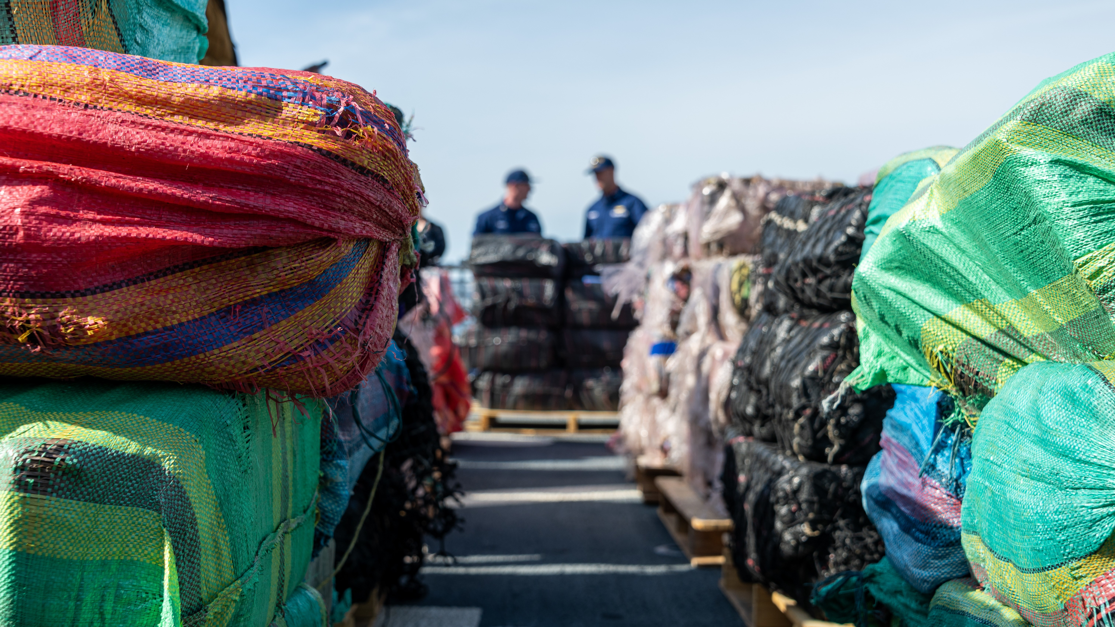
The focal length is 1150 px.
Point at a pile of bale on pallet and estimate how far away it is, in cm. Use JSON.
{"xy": [790, 405], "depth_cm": 331.9}
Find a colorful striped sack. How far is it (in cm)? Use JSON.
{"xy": [919, 489], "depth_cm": 266.3}
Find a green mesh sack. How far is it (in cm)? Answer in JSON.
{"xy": [872, 598], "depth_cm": 285.5}
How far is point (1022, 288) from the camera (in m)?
2.318
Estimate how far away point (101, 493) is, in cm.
185.6
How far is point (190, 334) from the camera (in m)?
2.002
